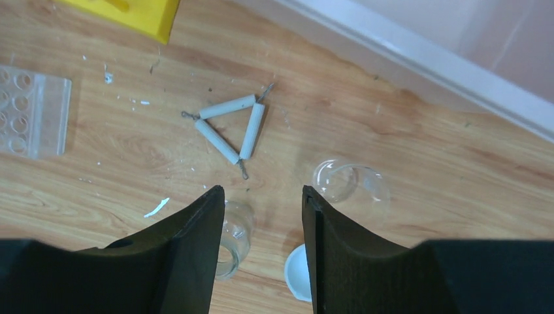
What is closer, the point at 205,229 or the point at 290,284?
the point at 205,229

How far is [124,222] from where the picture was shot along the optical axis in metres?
0.291

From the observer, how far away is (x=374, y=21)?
0.415 ft

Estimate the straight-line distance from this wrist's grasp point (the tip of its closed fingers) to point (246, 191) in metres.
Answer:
0.140

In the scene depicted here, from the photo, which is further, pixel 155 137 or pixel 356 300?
pixel 155 137

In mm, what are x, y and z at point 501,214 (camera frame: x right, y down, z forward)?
(237, 61, 290)

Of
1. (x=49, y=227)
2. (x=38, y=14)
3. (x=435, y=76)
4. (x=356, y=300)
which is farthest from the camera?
(x=49, y=227)

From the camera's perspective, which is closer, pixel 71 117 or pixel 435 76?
pixel 435 76

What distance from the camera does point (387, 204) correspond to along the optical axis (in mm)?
289

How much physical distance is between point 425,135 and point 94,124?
32.9cm

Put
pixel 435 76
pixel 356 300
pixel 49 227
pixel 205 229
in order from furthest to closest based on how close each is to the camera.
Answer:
pixel 49 227
pixel 435 76
pixel 205 229
pixel 356 300

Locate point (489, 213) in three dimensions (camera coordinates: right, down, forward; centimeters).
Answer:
(22.5, 6.1, 29.0)

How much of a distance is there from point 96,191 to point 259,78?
202 millimetres

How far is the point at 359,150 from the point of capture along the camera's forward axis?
281 millimetres

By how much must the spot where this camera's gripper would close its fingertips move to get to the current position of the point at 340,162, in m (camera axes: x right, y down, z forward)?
(0.072, -0.012, 0.133)

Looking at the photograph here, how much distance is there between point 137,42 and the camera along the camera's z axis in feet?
0.871

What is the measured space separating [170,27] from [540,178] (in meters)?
0.397

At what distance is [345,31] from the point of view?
0.430 feet

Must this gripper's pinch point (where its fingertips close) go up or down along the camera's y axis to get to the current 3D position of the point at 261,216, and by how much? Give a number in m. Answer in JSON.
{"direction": "down", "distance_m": 0.044}

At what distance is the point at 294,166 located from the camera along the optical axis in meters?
0.283

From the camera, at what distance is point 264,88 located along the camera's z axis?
0.892 ft

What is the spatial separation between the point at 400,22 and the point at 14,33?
1.195ft

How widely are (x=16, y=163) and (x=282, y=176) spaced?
271mm

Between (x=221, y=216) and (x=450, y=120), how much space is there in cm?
25.2

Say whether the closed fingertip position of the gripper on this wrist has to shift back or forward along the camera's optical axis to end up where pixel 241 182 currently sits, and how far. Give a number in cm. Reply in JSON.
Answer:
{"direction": "forward", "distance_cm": 13.6}

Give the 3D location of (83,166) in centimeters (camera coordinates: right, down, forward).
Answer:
(-19.4, 1.1, 28.3)

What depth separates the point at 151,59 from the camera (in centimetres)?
26.8
